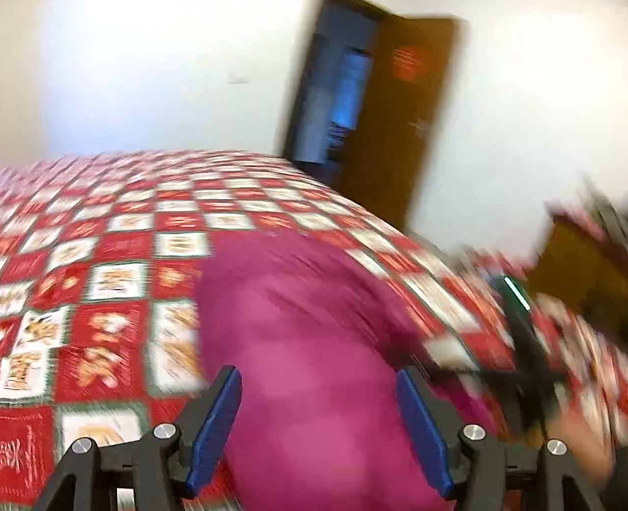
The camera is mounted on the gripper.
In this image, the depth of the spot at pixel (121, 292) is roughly 34 cm.
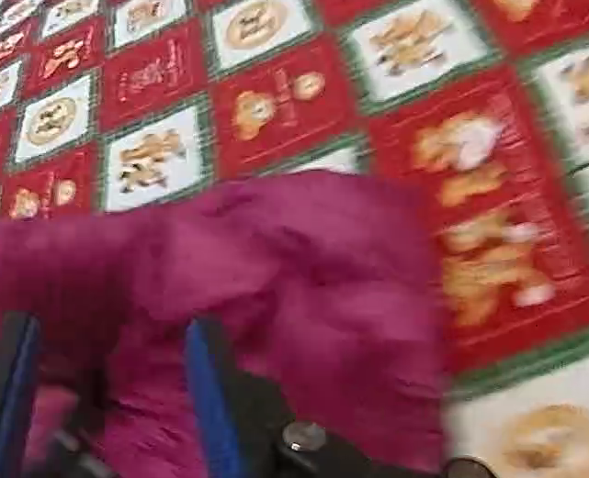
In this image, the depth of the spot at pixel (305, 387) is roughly 20 cm.
